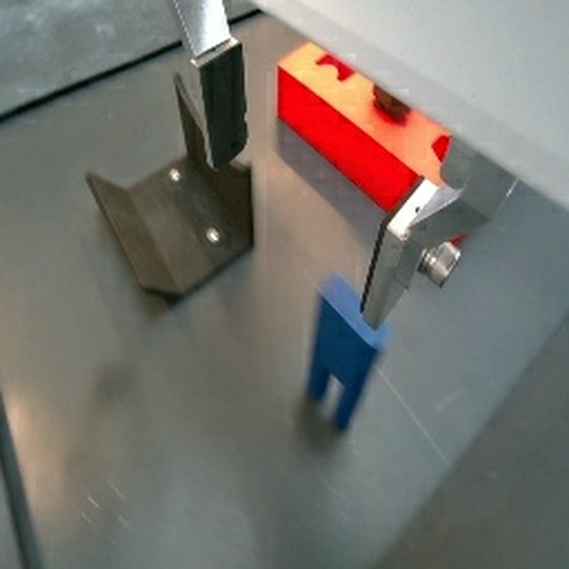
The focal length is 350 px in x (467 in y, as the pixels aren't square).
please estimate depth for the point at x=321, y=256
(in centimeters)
Roughly 32.4 cm from the viewpoint.
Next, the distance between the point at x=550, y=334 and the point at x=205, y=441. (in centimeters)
Somewhere around 29.2 cm.
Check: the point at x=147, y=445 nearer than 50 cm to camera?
yep
